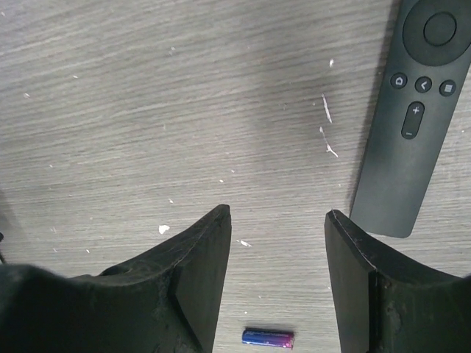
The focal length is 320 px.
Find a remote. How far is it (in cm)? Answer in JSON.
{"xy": [438, 26], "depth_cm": 14.7}
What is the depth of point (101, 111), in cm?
21.2
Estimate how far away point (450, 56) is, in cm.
15.1
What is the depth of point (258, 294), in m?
0.252
